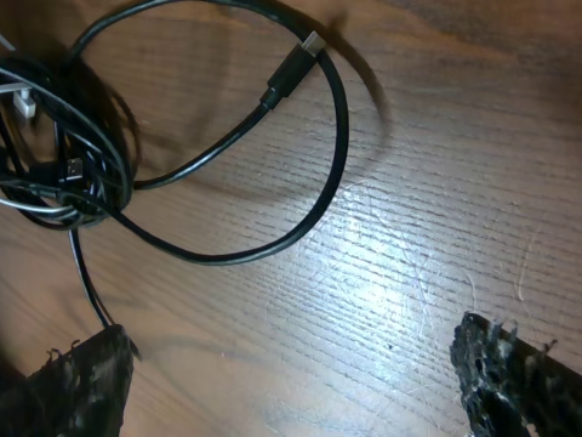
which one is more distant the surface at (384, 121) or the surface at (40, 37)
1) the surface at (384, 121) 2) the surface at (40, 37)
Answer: 2
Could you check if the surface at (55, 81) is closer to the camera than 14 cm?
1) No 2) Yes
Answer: 1
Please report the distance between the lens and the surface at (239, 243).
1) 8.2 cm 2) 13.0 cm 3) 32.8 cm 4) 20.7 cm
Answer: 4
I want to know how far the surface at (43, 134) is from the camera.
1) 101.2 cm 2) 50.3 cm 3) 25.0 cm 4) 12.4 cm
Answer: 3
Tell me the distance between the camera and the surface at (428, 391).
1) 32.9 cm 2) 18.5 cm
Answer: 2
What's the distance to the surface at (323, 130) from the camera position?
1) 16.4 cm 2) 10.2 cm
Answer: 1
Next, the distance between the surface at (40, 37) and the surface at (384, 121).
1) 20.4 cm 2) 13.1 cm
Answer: 1
